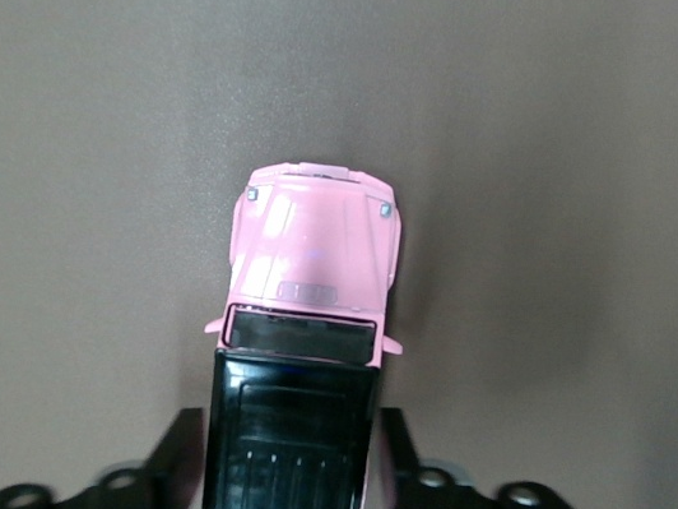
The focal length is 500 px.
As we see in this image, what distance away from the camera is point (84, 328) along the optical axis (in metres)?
0.174

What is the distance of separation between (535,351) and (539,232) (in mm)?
42

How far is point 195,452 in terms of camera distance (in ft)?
0.497

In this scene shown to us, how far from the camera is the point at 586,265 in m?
0.173

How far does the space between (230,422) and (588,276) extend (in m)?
0.128

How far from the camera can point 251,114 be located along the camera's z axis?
0.541ft

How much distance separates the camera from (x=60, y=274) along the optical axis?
171mm

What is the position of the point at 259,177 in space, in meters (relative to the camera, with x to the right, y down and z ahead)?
(-0.024, -0.023, 0.146)

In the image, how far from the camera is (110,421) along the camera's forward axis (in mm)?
179

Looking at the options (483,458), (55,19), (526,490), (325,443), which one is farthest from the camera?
(483,458)

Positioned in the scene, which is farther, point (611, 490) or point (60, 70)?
point (611, 490)

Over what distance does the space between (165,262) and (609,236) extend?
15.4 cm

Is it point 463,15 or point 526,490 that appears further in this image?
point 463,15

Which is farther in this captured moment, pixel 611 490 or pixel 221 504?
pixel 611 490

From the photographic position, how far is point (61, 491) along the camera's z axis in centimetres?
18.3

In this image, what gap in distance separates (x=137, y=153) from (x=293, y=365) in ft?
0.306

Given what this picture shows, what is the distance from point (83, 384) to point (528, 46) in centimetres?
19.5

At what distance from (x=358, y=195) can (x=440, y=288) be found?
0.051 m

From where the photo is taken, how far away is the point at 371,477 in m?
0.183

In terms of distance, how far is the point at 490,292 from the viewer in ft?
0.571

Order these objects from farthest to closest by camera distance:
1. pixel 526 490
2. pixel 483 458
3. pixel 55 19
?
pixel 483 458, pixel 55 19, pixel 526 490

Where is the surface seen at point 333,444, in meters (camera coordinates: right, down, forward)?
(-0.002, 0.050, 0.130)

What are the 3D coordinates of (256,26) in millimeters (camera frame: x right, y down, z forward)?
(-27, -76, 161)
